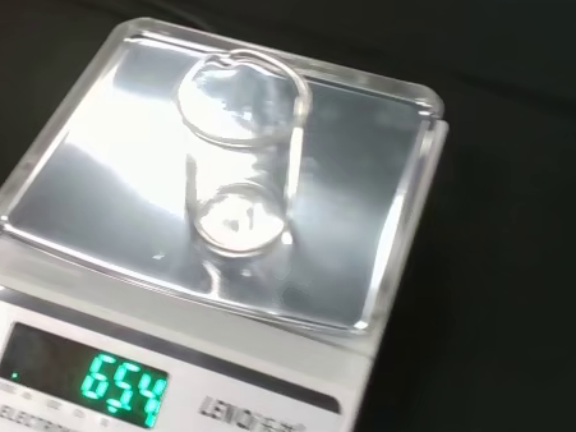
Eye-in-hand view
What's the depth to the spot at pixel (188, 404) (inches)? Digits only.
13.3
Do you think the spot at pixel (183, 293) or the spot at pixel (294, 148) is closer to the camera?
spot at pixel (183, 293)
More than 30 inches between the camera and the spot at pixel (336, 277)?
No
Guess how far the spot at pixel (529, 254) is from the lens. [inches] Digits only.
17.4
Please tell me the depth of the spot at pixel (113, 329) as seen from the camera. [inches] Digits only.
13.7
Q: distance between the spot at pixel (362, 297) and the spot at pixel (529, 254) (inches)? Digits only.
5.5
